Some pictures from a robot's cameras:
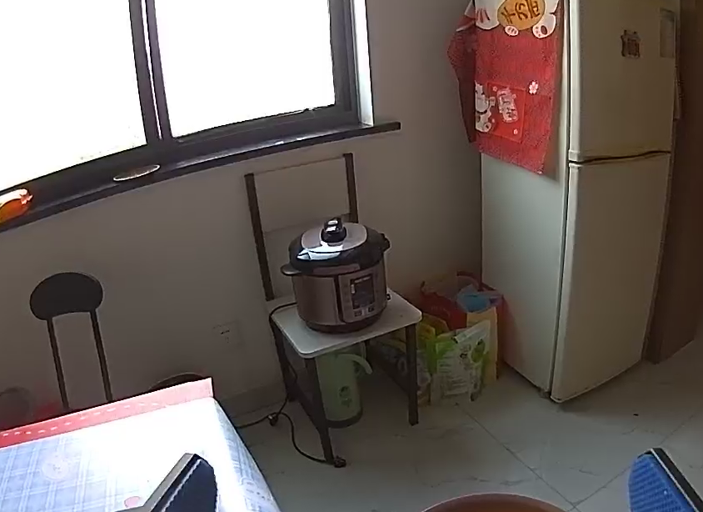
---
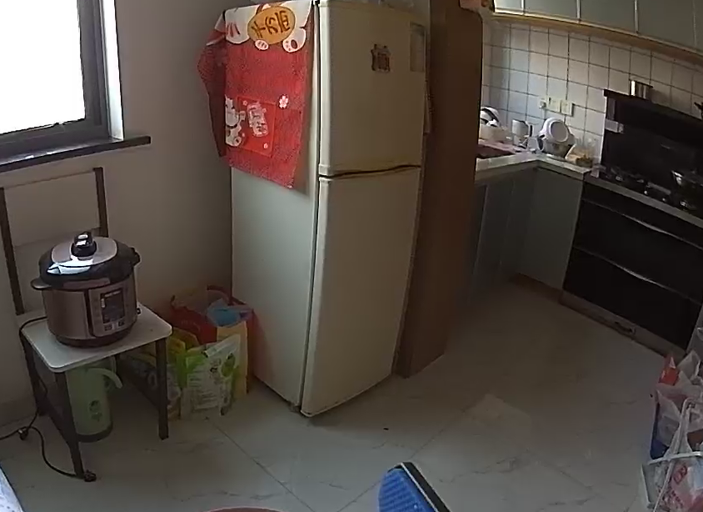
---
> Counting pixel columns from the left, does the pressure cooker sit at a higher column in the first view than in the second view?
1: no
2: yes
2
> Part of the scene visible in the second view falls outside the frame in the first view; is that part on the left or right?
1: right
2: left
1
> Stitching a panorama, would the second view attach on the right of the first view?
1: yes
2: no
1
